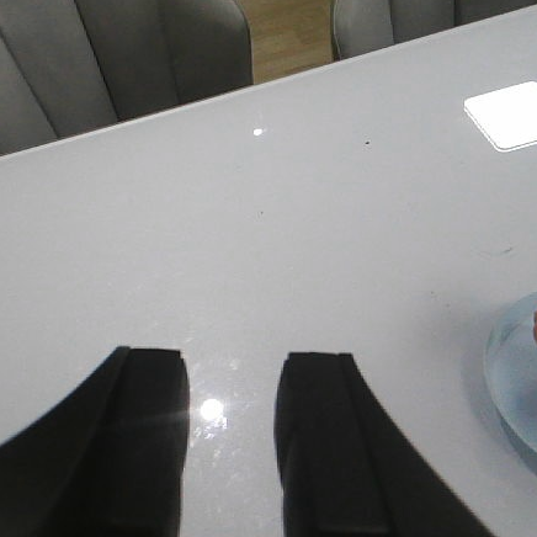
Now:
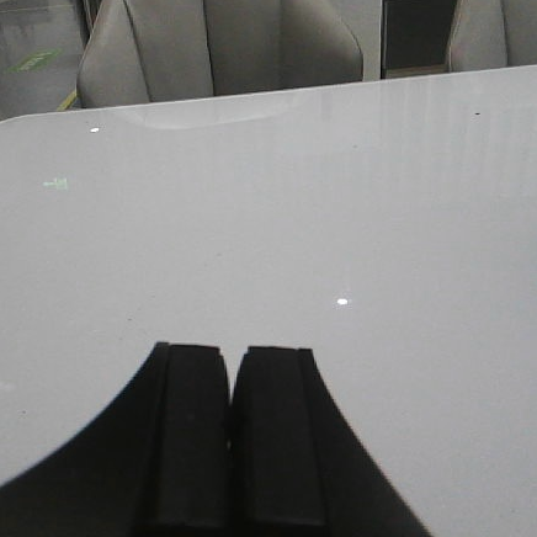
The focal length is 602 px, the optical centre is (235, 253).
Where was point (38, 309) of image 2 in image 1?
hidden
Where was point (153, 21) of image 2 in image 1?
[16, 12]
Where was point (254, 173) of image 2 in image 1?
[177, 265]
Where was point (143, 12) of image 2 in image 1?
[3, 5]
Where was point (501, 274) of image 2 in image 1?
[404, 398]
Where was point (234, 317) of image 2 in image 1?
[199, 490]
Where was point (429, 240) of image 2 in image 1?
hidden
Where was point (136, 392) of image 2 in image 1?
on the gripper
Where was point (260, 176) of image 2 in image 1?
[183, 270]
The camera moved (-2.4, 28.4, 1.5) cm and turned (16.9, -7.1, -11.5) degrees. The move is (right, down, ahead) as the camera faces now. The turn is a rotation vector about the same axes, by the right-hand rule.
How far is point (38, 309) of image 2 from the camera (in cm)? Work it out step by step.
Match in image 1: hidden, so can't triangulate
Depth ≈ 44.1 cm
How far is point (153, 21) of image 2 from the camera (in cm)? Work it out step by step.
Match in image 1: (16, 12)
Lens distortion: small
With the camera's turn undone = (16, 12) rotated by (-16.9, 7.1, 11.5) degrees = (140, 178)
Parallax in y = 178 − 21 = 157 px
Pixels from centre = 178 − 253 = -75 px
Depth = (focal length × move down − pixels from centre × move ahead) ÷ parallax = (602 × 28.4 − (-75) × 1.5) ÷ 157 = (17096.8 − (-112.5)) ÷ 157 = 17209.3 ÷ 157 = 109.6 cm
